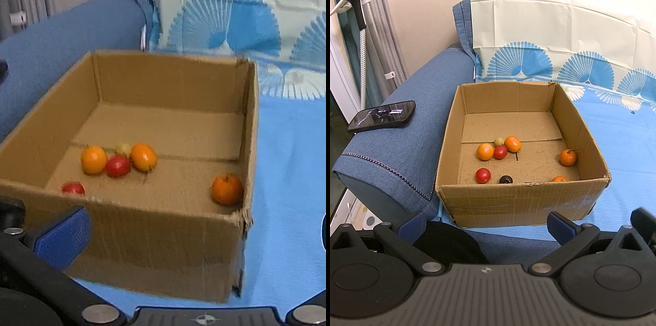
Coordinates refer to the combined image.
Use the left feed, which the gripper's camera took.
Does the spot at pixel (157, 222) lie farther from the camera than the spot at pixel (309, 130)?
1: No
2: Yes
1
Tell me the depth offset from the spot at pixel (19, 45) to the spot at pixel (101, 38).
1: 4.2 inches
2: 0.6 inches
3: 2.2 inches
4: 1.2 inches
1
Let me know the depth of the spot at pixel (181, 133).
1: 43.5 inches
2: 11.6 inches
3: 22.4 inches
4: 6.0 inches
3
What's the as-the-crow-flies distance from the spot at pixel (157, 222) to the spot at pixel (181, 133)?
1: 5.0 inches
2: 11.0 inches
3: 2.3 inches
2
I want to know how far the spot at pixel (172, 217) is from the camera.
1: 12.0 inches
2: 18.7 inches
1
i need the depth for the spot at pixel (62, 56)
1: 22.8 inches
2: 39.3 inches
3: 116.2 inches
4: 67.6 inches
1
